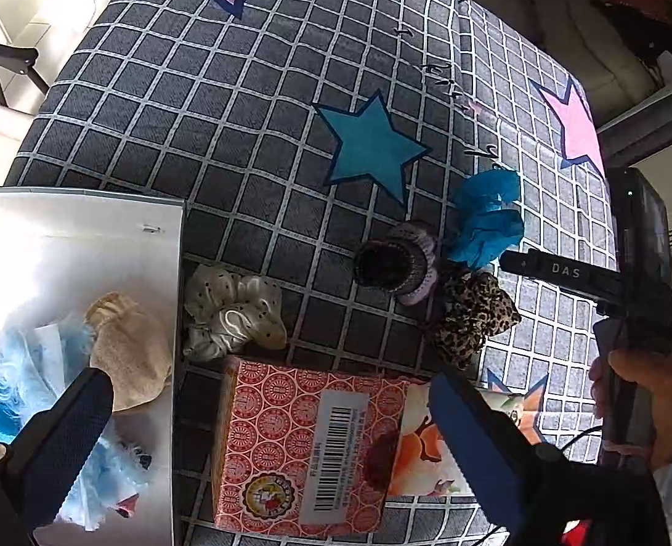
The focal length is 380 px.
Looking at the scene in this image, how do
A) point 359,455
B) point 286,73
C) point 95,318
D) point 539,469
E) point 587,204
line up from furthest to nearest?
point 587,204
point 286,73
point 95,318
point 359,455
point 539,469

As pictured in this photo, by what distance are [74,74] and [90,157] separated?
0.334ft

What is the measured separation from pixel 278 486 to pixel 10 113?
79.4cm

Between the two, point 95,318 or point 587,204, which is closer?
point 95,318

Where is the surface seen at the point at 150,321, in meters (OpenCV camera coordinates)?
(-0.119, 0.032, 0.222)

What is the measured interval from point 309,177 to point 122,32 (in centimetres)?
25.3

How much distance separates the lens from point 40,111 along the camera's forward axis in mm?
253

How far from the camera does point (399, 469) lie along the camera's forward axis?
24.3 centimetres

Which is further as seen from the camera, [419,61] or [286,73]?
[419,61]

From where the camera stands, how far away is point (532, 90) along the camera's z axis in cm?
49.0

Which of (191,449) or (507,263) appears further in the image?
(507,263)

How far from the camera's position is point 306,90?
0.342 meters

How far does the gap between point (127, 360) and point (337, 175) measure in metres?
0.239

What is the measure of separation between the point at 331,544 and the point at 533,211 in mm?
423

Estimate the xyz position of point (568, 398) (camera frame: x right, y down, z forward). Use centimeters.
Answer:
(30.0, 15.5, 39.4)

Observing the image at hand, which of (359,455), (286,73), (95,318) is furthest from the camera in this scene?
(286,73)

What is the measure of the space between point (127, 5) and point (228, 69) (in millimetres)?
154

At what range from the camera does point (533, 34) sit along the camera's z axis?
57.34 inches

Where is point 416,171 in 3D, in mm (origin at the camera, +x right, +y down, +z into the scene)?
(84, -103, 373)

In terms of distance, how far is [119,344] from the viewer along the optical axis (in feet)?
0.644

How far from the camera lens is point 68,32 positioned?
784 mm

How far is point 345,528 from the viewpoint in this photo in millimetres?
143

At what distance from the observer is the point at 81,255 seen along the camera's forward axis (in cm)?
24.5
